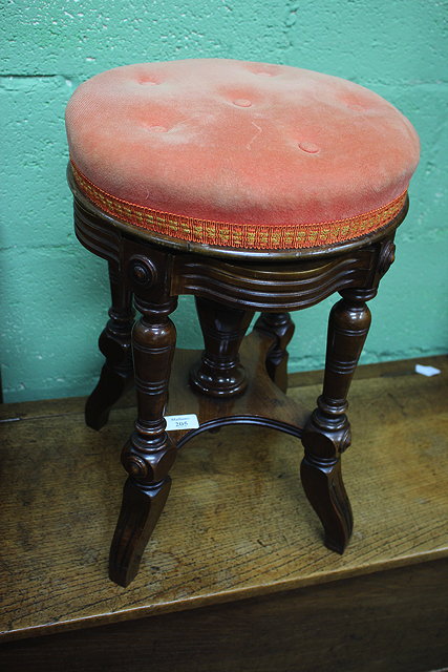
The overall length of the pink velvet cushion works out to 34.9 cm.
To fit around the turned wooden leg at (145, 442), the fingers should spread 5.1 cm.
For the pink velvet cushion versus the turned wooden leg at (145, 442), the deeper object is the turned wooden leg.
